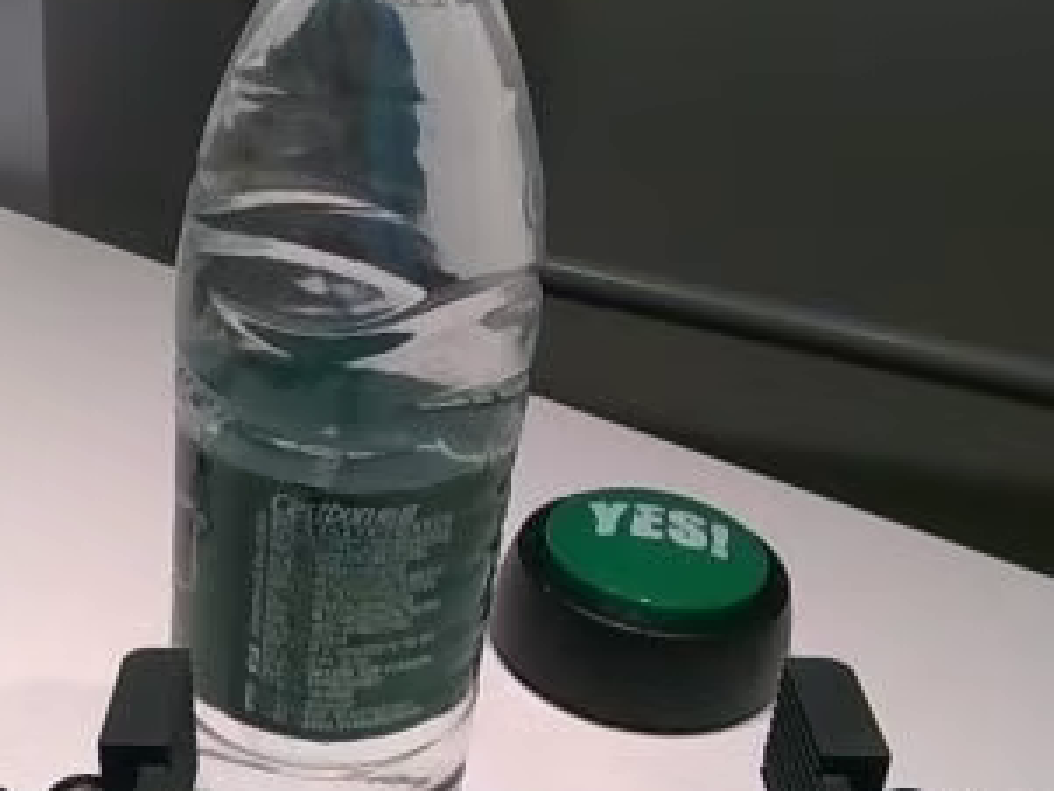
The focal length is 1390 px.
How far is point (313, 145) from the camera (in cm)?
21.5
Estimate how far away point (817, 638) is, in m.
0.43
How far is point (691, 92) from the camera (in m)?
0.88
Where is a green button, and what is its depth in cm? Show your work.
Position in the image: (653, 558)
Edges: (551, 558), (768, 558)
Span in pixels = 768 - 551 = 217 px
True span: about 6.3 cm
Distance = focal length * true span / span in pixels = 1390 * 6.3 / 217 = 40.4 cm
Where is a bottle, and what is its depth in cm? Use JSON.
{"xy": [358, 264], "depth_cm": 22.0}
